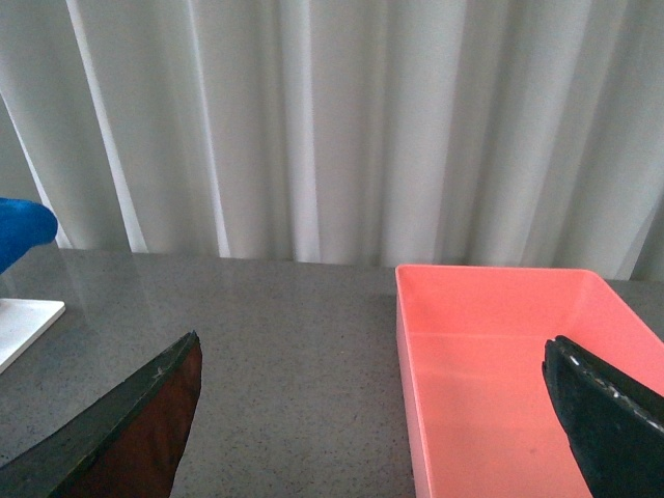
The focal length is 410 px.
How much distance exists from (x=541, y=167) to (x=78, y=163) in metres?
0.737

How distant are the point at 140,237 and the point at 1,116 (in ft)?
0.901

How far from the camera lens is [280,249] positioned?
757mm

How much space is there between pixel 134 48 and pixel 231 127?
0.170 metres

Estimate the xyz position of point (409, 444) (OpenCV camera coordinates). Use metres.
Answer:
(0.075, 0.187, 0.403)

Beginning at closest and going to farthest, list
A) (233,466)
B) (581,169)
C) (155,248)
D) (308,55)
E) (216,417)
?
1. (233,466)
2. (216,417)
3. (308,55)
4. (581,169)
5. (155,248)

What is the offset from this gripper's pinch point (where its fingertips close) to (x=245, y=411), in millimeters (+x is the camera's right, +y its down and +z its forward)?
(-101, 147, 342)

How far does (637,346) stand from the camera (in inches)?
16.29

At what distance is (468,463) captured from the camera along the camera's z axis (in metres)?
0.386

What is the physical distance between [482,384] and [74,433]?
18.53 inches

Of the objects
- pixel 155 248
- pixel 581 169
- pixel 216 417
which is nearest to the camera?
pixel 216 417

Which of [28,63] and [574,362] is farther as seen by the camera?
[28,63]

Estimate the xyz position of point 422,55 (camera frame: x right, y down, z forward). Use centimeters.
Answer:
(12.0, -26.4, 54.6)

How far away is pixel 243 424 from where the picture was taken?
428 millimetres

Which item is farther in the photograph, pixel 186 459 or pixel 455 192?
pixel 455 192

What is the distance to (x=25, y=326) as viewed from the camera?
0.557 metres

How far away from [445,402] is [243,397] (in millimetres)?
223

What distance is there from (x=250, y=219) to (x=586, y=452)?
2.175 ft

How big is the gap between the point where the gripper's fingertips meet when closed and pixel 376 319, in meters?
0.486

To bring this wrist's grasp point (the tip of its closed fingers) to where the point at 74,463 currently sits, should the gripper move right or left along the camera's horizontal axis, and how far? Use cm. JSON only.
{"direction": "left", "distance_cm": 4.7}

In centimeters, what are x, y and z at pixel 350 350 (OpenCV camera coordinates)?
(2.3, 12.2, 52.3)

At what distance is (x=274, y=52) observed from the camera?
58.7 cm

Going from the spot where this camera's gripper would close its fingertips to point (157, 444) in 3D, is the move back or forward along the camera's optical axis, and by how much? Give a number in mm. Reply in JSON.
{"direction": "back", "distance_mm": 20}

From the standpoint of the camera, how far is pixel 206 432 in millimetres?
421

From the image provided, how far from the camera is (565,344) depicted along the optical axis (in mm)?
93

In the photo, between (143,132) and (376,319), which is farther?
(143,132)

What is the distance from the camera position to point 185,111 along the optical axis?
2.113 feet
